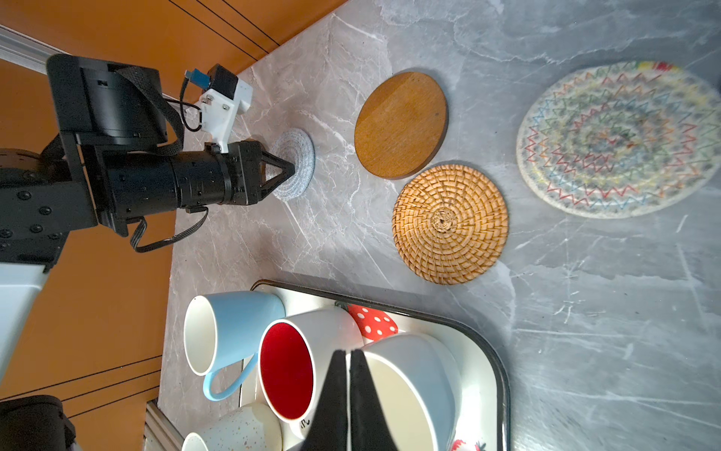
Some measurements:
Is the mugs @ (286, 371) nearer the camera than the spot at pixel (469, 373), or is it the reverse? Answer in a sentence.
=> Between the spot at pixel (469, 373) and the mugs @ (286, 371), the nearer to the camera turns out to be the spot at pixel (469, 373).
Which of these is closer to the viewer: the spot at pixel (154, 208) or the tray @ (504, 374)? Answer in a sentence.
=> In the comparison between the spot at pixel (154, 208) and the tray @ (504, 374), the closer to the camera is the tray @ (504, 374).
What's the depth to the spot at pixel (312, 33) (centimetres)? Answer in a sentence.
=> The distance between the lens and the spot at pixel (312, 33) is 39.6 centimetres.
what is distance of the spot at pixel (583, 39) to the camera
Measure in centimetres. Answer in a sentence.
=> The spot at pixel (583, 39) has a depth from the camera of 19.7 centimetres.
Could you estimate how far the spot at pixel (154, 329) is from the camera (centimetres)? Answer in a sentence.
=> The picture puts the spot at pixel (154, 329) at a depth of 66.0 centimetres.
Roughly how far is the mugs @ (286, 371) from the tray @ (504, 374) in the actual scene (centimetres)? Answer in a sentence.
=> The segment joining the mugs @ (286, 371) and the tray @ (504, 374) has a length of 20.9 centimetres.
